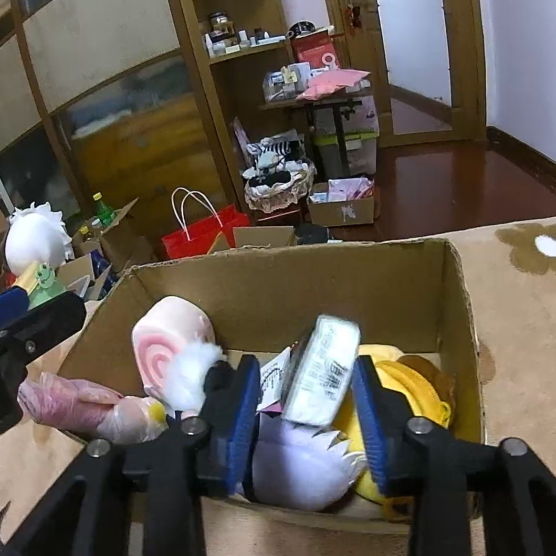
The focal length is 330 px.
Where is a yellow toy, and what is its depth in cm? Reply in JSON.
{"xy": [417, 391], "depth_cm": 13.9}
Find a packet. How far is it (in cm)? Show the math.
Location: (323, 369)
Edge pixels: (305, 425), (332, 315)
Span in pixels = √((332 - 305)² + (425 - 315)²) = 113 px
Real span ≈ 4.9 cm
Distance from the camera = focal length · real span / span in pixels = 330 · 4.9 / 113 = 14.3 cm
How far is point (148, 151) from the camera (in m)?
1.159
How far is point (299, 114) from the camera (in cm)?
129.7
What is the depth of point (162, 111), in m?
1.064
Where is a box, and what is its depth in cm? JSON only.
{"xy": [457, 301], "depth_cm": 15.4}
